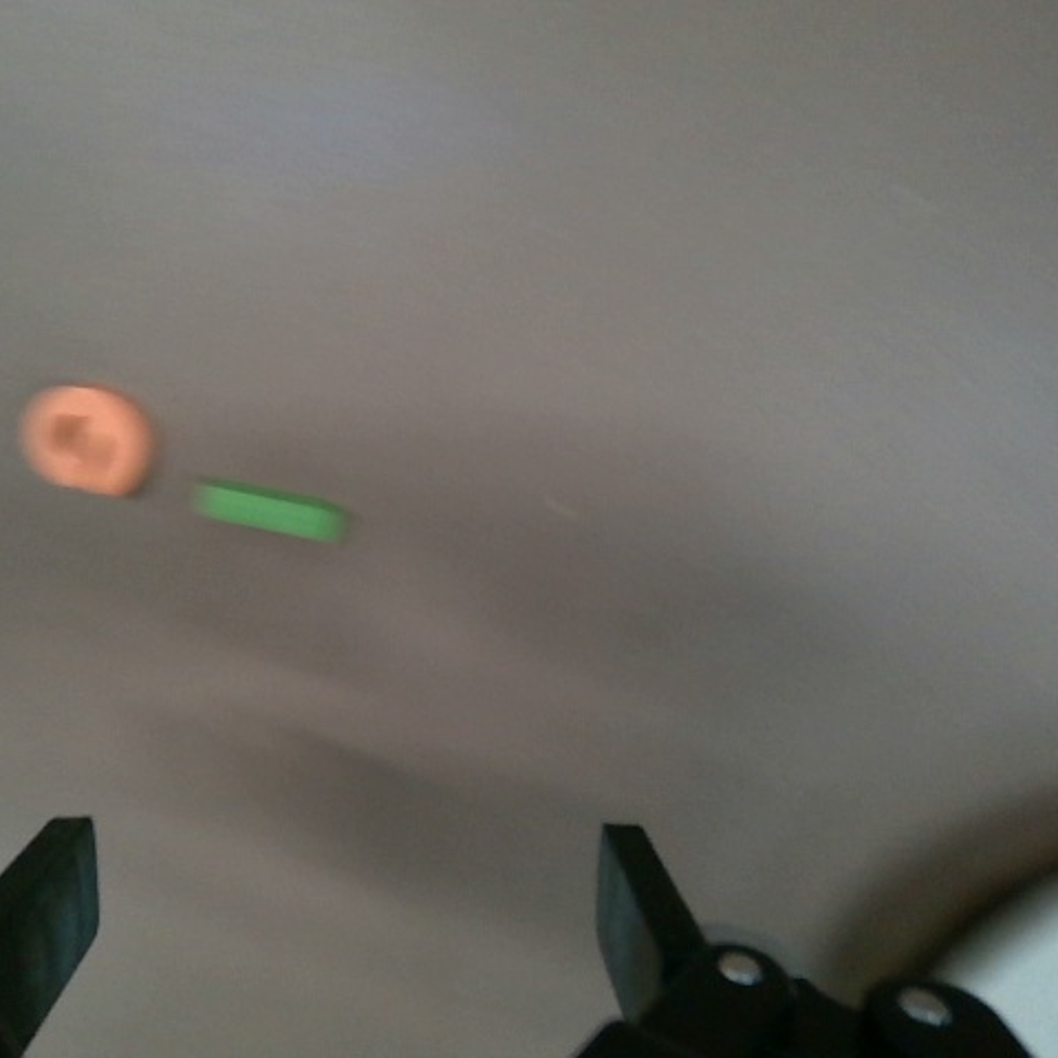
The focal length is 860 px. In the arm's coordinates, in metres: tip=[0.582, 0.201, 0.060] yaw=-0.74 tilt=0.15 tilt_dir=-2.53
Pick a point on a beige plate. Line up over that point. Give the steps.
Beige plate: at (1048, 970)
Where the gripper would land: (375, 692)
Offset right in the image ≈ 0.185 m
Offset up in the image ≈ -0.081 m
Image right, in the arm's axes = (cos(yaw), sin(yaw)) = (cos(-0.74), sin(-0.74)) = (0.738, -0.674)
Image up, in the arm's axes = (-sin(yaw), cos(yaw)) = (0.674, 0.738)
Move = offset right × image right + offset up × image up = 0.185 × (0.738, -0.674) + (-0.081) × (0.674, 0.738) = (0.082, -0.184) m
New position = tip + move = (0.582, 0.201) + (0.082, -0.184) = (0.664, 0.017) m
Distance to move = √(0.082² + (-0.184)²) = 0.201 m
Lined up to begin with (within 0.02 m)? 0.201 ≥ 0.02, so no
